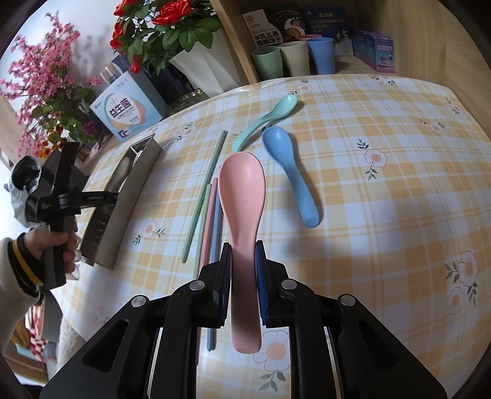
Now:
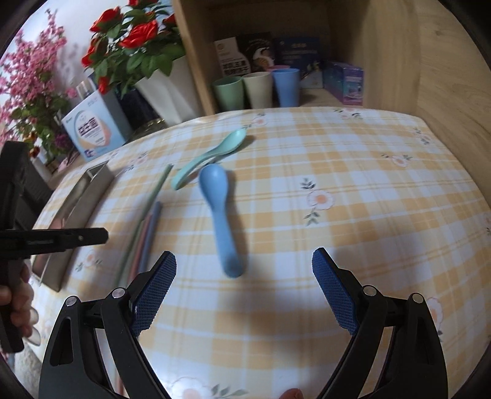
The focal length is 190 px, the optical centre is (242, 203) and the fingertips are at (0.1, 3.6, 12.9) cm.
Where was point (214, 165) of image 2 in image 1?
[275, 128]
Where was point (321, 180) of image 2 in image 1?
[372, 141]
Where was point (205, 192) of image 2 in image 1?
[271, 152]
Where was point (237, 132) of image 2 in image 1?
[287, 97]
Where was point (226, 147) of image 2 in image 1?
[280, 111]
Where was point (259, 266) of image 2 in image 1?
[333, 215]
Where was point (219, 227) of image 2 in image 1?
[295, 182]
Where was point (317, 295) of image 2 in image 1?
[384, 239]
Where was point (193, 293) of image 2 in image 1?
[274, 246]
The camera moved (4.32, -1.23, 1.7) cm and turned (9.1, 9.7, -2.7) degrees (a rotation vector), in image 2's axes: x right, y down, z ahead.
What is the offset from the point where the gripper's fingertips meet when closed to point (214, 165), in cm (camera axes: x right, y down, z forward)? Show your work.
Same point in image 1: (275, 128)
Lens distortion: too large to triangulate
Estimated depth: about 24.1 cm
Right of the camera = (x - centre x) * depth / focal length = (214 - 242) * 24.1 / 190 = -3.6 cm
Down from the camera = (y - centre y) * depth / focal length = (165 - 203) * 24.1 / 190 = -4.8 cm
From the fingertips = (right, down, depth) - fingertips = (-3.6, -4.8, 24.1) - (0.1, 3.6, 12.9) = (-3.7, -8.4, 11.2) cm
If I closed now, would that point be between the fingertips? no
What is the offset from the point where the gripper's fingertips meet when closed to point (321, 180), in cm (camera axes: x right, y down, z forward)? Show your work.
Same point in image 1: (372, 141)
Lens distortion: too large to triangulate
Estimated depth: about 21.8 cm
Right of the camera: about 9.7 cm
Down from the camera: about -2.9 cm
From the fingertips = (right, down, depth) - fingertips = (9.7, -2.9, 21.8) - (0.1, 3.6, 12.9) = (9.6, -6.5, 8.9) cm
If I closed now, would that point be between the fingertips? no
